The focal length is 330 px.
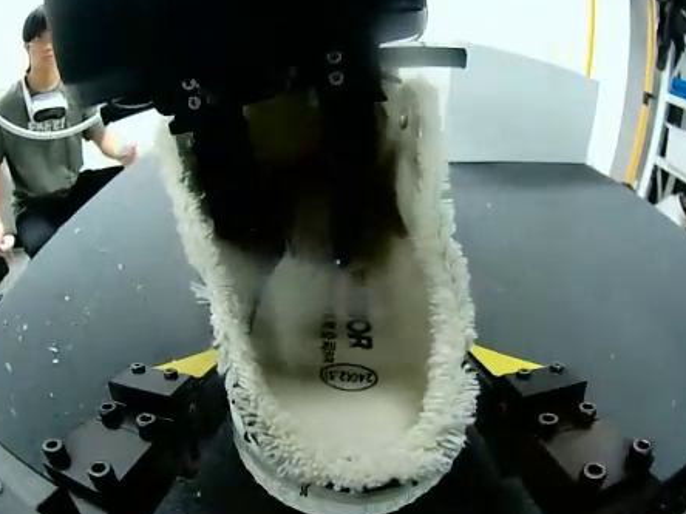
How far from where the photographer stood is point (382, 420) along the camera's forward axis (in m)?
0.081

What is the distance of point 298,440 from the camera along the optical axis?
73mm

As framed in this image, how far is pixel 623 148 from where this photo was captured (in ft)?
4.757

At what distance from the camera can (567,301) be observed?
15.6 centimetres

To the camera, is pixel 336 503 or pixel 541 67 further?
pixel 541 67

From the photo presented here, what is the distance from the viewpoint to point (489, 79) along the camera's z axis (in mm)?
298

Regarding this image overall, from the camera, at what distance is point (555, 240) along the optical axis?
0.212m

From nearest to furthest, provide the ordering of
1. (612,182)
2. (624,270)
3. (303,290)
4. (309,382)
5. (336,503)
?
(336,503) < (309,382) < (303,290) < (624,270) < (612,182)

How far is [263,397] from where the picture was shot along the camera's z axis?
7.9 centimetres

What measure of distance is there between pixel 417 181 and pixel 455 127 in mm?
274

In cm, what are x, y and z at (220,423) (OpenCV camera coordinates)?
(-3.9, 5.4, 9.0)

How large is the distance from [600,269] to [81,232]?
41.4 cm

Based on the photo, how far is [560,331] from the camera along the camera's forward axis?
0.139 meters

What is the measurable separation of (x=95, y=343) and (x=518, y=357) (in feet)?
0.671

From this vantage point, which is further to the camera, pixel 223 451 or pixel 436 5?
pixel 436 5

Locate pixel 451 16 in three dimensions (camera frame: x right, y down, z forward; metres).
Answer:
(0.535, -1.184, 1.226)

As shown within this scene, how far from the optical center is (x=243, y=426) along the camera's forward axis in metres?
0.074

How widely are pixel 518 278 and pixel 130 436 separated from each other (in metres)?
0.197

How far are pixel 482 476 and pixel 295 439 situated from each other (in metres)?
0.067

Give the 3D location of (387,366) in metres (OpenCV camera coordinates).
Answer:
(0.014, 0.035, 0.098)

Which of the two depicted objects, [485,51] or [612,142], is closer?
[485,51]

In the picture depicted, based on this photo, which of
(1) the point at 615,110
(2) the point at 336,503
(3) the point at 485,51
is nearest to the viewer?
(2) the point at 336,503

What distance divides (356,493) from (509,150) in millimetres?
405
